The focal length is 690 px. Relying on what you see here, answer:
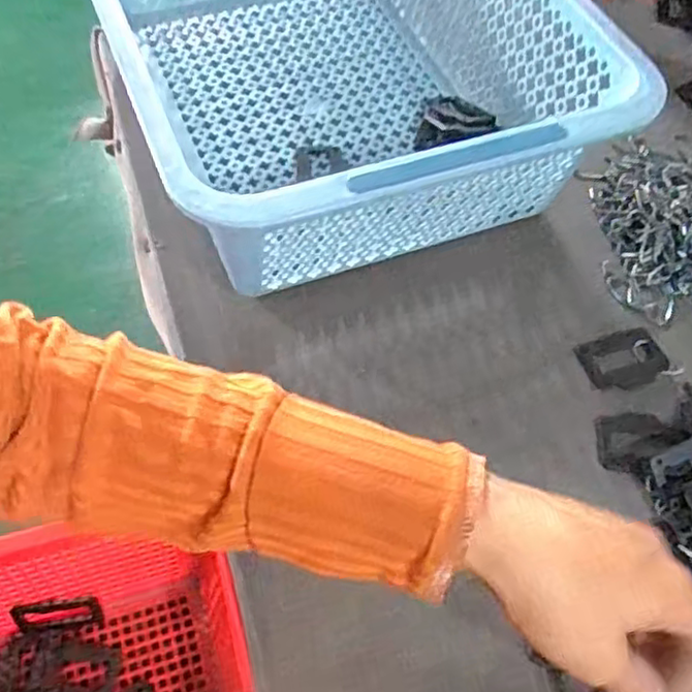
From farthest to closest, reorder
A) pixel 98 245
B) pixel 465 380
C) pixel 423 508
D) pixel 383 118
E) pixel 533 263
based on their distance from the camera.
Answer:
pixel 98 245 → pixel 383 118 → pixel 533 263 → pixel 465 380 → pixel 423 508

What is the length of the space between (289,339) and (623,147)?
0.324m

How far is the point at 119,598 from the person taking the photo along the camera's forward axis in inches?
17.78

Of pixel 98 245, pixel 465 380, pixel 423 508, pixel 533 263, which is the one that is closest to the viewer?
pixel 423 508

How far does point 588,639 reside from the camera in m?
0.247

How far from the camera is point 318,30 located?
0.603 metres

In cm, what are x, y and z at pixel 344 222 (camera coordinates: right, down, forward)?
(-0.1, -7.0, 39.2)

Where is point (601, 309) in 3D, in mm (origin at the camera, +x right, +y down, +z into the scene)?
(172, -25, 466)

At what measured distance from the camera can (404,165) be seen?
0.351m

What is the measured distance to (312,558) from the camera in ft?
0.892

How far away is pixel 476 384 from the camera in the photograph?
43.2 cm

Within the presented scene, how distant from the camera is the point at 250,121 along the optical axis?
20.97 inches

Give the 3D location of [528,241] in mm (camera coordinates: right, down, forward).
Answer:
(129, -74, 491)

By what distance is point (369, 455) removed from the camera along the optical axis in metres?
0.256

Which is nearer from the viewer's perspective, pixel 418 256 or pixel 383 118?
pixel 418 256

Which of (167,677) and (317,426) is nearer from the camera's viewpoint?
(317,426)

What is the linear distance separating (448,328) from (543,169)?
0.385 ft

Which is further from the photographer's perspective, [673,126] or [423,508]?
[673,126]

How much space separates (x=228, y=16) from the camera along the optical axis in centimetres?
60.3

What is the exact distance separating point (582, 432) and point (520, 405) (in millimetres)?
39

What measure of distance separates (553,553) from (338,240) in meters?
0.229

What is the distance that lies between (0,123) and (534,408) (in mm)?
1361

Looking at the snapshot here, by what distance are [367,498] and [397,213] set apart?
0.689 feet
